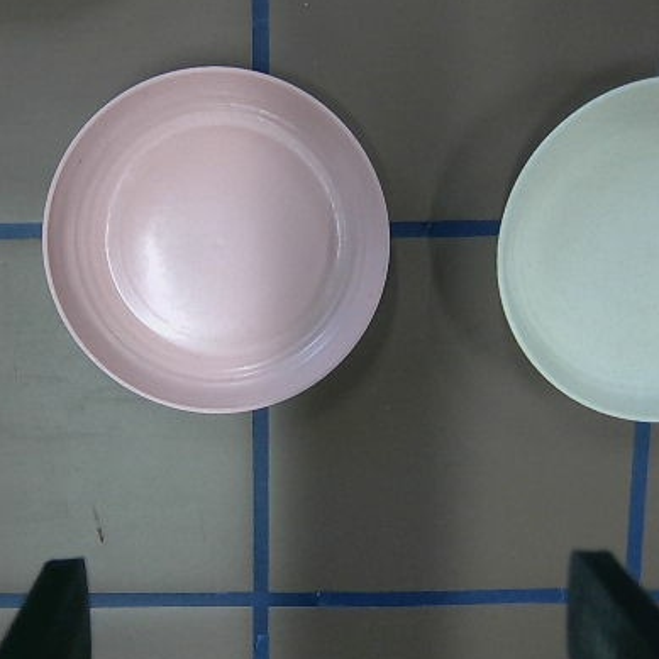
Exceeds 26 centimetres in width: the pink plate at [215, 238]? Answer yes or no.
No.
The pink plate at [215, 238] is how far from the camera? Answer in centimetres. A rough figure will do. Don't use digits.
Forty-eight centimetres.
